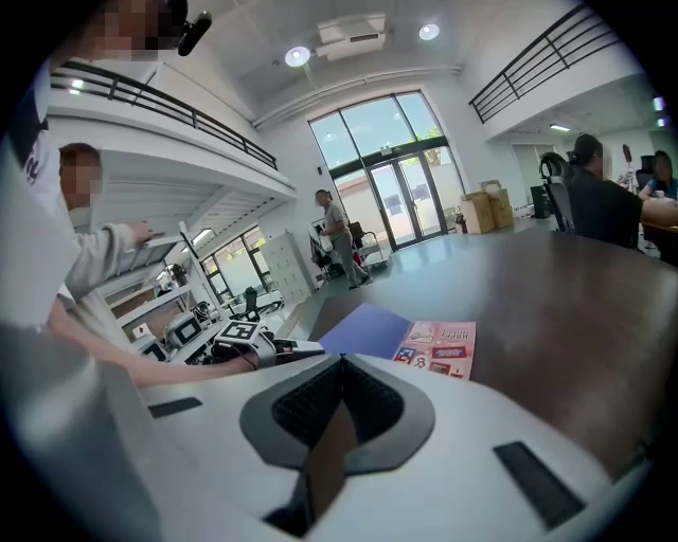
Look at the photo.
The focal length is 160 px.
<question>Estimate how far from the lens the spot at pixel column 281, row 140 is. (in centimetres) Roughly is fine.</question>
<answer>It's about 340 centimetres away.</answer>
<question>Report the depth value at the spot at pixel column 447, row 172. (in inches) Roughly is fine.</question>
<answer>Its depth is about 139 inches.</answer>
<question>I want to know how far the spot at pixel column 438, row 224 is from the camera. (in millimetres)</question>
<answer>Close to 4004 millimetres.</answer>
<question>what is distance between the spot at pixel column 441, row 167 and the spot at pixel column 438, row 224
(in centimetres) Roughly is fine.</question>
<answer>approx 164 centimetres</answer>
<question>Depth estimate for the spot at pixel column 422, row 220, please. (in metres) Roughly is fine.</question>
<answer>Estimated at 4.03 metres.</answer>
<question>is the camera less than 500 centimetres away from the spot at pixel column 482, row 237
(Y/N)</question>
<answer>Y</answer>
